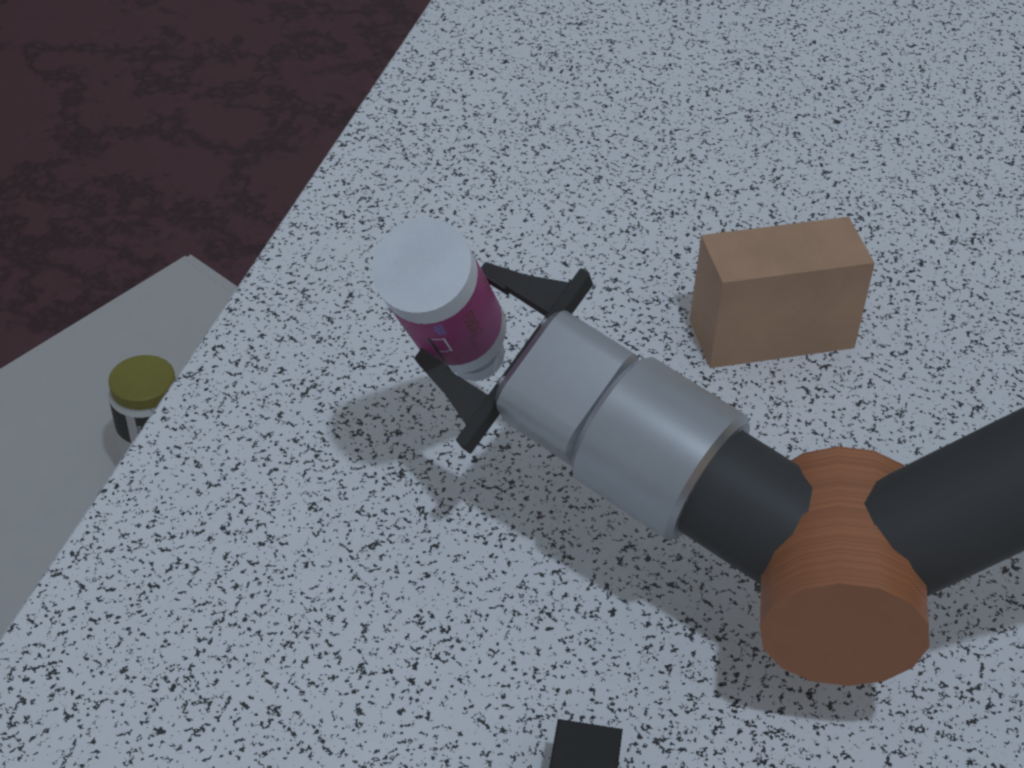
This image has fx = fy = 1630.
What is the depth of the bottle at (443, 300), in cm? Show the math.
Actual span: about 4.4 cm
Endpoints: (404, 327), (483, 274)
Span in pixels = sqrt((483 - 404)^2 + (327 - 274)^2) = 95 px
Distance = focal length * actual span / span in pixels = 1630 * 4.4 / 95 = 75.5 cm
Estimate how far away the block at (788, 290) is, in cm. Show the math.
Actual span: about 10.0 cm
Endpoints: (692, 303), (870, 280)
Span in pixels = sqrt((870 - 692)^2 + (303 - 280)^2) = 179 px
Distance = focal length * actual span / span in pixels = 1630 * 10.0 / 179 = 91.1 cm
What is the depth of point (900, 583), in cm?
68.3
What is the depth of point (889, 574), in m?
0.683
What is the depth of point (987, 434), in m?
0.698
